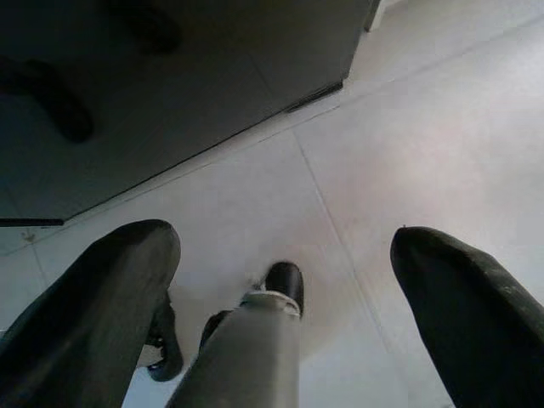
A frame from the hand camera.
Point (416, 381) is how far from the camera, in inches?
23.8 in.
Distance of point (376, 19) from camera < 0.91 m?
Yes.
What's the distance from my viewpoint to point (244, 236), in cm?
62.9 cm.
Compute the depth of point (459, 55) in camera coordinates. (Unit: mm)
604 mm.
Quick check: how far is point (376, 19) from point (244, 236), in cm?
45.5 cm.
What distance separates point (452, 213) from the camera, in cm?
60.2 cm.
